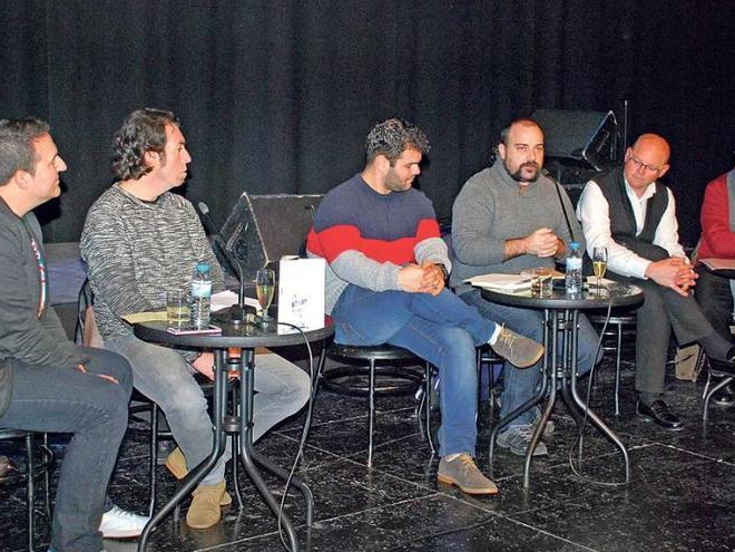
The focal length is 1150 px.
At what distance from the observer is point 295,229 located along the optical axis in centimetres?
530

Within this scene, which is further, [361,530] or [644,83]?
[644,83]

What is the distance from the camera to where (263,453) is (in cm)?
433

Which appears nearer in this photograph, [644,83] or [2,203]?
[2,203]

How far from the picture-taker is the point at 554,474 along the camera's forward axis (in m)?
4.11

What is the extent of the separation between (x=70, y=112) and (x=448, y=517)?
297cm

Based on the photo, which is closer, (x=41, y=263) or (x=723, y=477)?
(x=41, y=263)

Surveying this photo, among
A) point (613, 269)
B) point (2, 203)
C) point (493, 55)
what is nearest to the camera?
point (2, 203)

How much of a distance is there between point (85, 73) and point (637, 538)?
348cm

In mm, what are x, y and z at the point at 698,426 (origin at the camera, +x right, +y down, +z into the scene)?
(1388, 630, 4828)

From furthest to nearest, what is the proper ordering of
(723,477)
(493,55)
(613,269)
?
(493,55) > (613,269) > (723,477)

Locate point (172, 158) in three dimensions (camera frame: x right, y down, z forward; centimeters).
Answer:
(-60, -36, 355)

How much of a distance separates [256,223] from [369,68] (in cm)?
222

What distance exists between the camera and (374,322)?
3.99m

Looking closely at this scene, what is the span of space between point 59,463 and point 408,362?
4.30 ft

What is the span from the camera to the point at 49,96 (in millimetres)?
5461

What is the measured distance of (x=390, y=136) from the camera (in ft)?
13.4

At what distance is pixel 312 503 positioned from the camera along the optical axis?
351 cm

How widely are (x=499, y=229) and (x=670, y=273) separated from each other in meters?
0.77

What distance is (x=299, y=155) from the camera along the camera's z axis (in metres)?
6.43

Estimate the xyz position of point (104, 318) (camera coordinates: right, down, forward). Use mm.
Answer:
(-811, 130, 3549)

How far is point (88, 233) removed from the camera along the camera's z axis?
11.4ft

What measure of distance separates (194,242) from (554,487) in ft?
4.86
